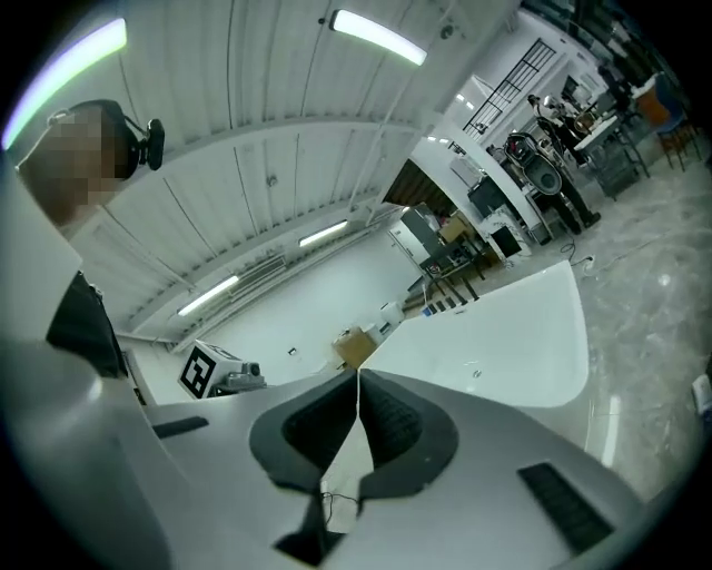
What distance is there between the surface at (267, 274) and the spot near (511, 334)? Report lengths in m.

around 3.59 meters

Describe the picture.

A tilted fisheye view past a gripper's dark jaws shows a white table in a large white-walled workspace, with a person whose face is blurred at the left and people, chairs and equipment in the background.

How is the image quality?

Wide fisheye distortion, slightly soft, with bright overhead lights and dark corners.

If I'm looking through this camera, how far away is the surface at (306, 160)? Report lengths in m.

around 1.82 meters

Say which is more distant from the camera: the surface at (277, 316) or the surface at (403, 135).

the surface at (277, 316)

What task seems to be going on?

No clear task is visible; the gripper's jaws are held near a white tabletop without an obvious object in them.

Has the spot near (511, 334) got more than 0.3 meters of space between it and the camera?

yes

